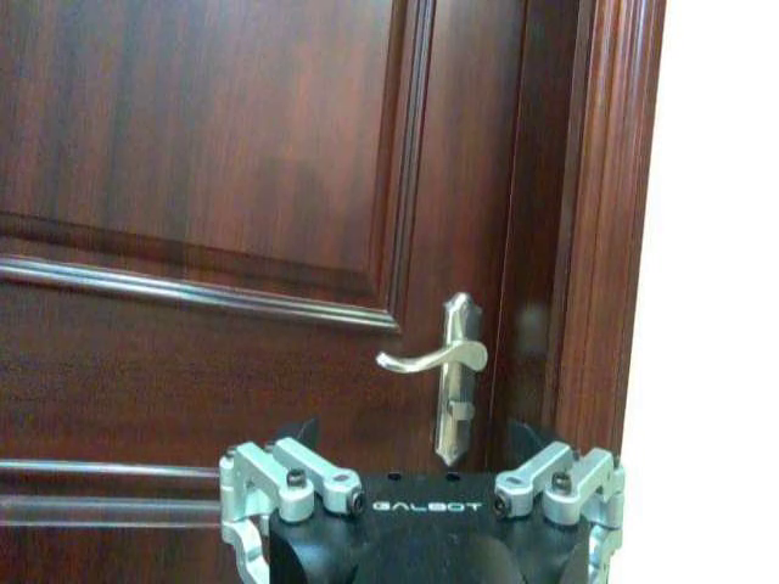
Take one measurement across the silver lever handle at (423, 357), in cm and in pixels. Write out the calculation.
Actual size ≈ 12.0 cm
Endpoints: (376, 359), (487, 355)
Apparent size = √((487 − 376)² + (359 − 355)²) = 111 px
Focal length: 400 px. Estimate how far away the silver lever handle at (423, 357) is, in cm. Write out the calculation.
Distance from the camera = focal length × actual size / apparent size = 400 × 12.0 / 111 = 43.2 cm
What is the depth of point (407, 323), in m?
0.45
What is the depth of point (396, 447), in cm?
45.2
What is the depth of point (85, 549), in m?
0.39
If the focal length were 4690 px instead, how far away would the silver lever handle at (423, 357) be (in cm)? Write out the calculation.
Distance from the camera = focal length × actual size / apparent size = 4690 × 12.0 / 111 = 507.0 cm
